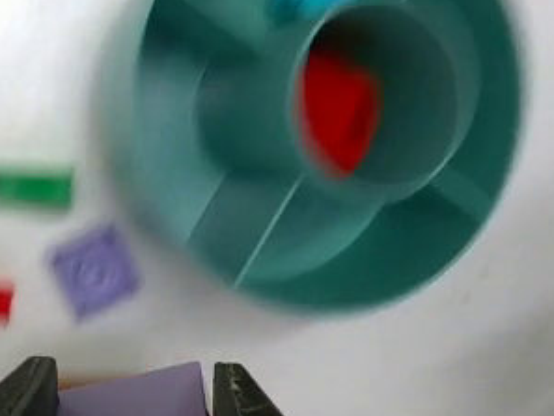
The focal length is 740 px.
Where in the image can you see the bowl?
(148,75)

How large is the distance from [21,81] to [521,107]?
19.7 centimetres

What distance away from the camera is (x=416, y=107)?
26.6cm

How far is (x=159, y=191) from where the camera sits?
1.011 ft

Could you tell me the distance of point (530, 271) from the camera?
1.387 feet

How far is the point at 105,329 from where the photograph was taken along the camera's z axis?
32.6 centimetres

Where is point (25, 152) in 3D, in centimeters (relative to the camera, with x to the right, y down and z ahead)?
(-10.8, -2.4, 30.7)

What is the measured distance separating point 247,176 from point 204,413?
15.4 cm

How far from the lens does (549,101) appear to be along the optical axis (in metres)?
0.418

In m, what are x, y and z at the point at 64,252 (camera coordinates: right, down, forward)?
(-0.094, 0.019, 0.315)

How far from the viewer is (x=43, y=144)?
1.019ft

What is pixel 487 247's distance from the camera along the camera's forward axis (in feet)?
1.344

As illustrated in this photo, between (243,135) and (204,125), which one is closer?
(243,135)

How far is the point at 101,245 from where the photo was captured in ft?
1.052

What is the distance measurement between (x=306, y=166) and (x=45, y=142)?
0.134 metres

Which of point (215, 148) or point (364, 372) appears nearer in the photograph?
point (215, 148)

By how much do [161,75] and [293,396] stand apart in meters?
0.172

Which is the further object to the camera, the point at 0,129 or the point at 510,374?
the point at 510,374
